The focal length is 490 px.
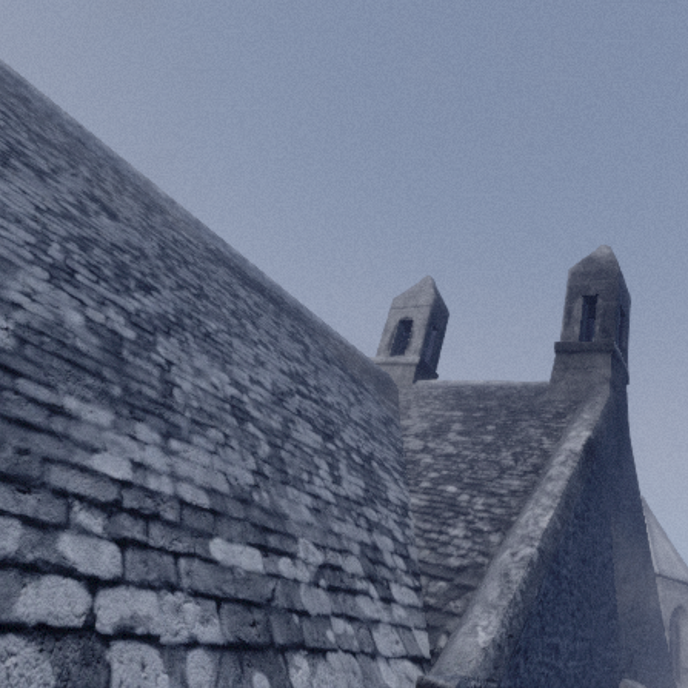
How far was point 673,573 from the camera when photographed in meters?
26.2

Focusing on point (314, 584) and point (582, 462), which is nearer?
point (314, 584)

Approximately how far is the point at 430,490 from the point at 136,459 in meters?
5.59

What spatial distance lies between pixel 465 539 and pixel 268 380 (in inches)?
137

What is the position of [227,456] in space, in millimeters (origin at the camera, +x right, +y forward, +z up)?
(-1064, 4774, -1044)

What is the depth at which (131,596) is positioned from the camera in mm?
2985

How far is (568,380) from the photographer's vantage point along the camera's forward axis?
10.9m

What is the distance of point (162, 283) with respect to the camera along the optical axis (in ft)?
21.2

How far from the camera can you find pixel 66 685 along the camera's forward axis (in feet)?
7.90

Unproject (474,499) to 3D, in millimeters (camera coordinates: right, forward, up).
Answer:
(2084, 7673, -2430)

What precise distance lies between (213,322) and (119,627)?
4.45 m

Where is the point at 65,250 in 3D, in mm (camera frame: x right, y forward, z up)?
(-2741, 5138, 943)

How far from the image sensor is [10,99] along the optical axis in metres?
7.38

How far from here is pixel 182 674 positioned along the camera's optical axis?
9.43 ft

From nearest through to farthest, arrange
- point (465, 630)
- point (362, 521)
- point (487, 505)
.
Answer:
point (465, 630) → point (362, 521) → point (487, 505)

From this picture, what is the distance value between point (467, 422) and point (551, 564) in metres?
4.71

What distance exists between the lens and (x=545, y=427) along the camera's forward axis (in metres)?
9.60

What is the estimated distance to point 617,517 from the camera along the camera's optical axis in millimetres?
10062

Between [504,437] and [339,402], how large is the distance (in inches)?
134

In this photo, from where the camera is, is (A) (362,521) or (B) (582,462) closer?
(A) (362,521)

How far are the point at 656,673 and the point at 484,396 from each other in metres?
7.67

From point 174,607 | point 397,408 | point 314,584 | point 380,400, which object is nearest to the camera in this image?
point 174,607

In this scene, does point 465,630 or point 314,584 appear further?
point 465,630
